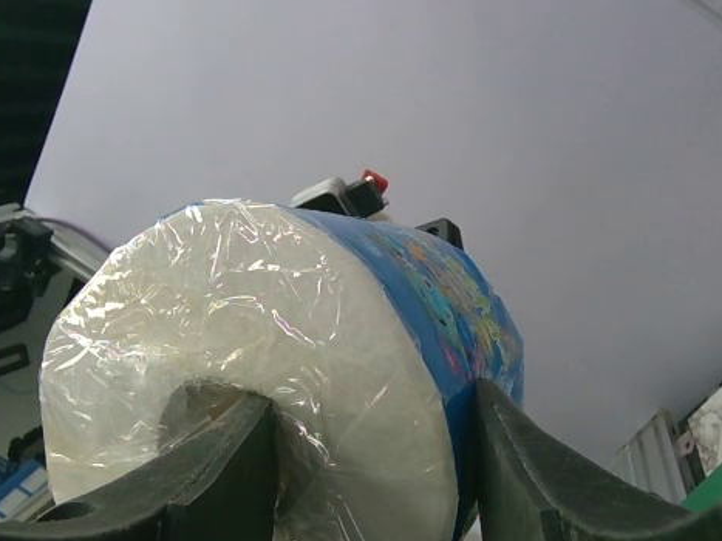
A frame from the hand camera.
Input: Is the camera more than 2 in away from the spot at (364, 277)?
a) Yes b) No
Output: a
Input: Tell me how far into the scene the spot at (334, 192) sits, measured from the camera.
a) 15.2 in b) 22.9 in
Output: a
Input: From where this photo was taken, how far away is the spot at (254, 534)?
a) 2.1 in b) 4.1 in
Output: b
